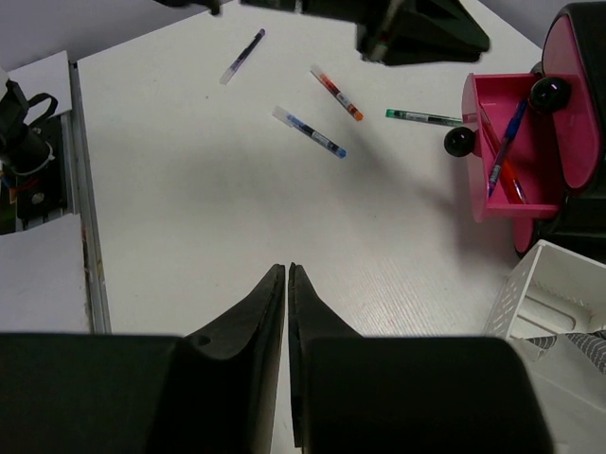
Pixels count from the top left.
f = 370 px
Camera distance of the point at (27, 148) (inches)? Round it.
21 inches
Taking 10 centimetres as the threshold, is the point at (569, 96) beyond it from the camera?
yes
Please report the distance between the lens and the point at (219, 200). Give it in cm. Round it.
50 centimetres
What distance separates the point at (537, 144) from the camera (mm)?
379 millimetres
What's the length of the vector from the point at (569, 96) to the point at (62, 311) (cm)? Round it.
57 centimetres
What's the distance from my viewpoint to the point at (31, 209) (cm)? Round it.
53 centimetres
